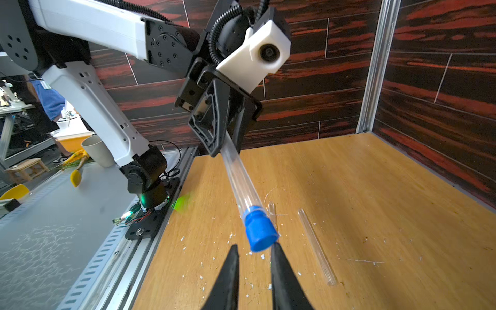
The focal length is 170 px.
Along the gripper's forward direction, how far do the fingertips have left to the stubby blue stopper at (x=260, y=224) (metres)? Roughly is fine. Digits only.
0.01
